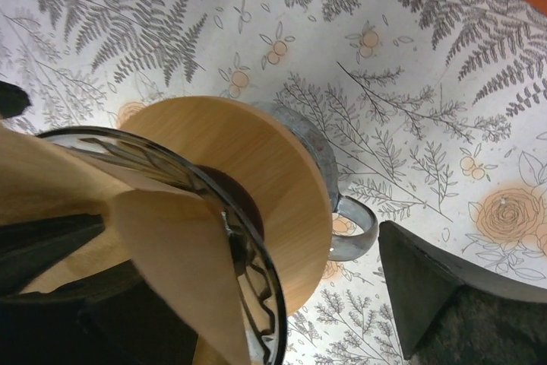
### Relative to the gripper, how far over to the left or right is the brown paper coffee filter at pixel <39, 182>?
3.1 in to the left.

